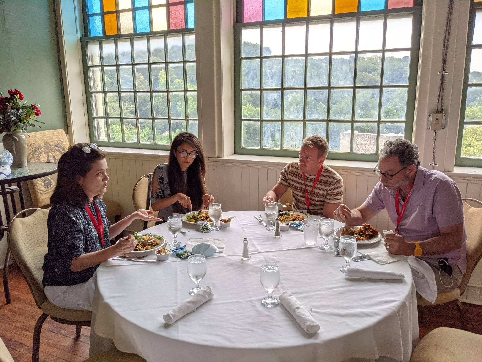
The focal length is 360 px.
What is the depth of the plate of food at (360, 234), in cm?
188.9
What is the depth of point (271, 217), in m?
1.996
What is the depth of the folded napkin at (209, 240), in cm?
185.6
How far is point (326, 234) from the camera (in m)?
1.709
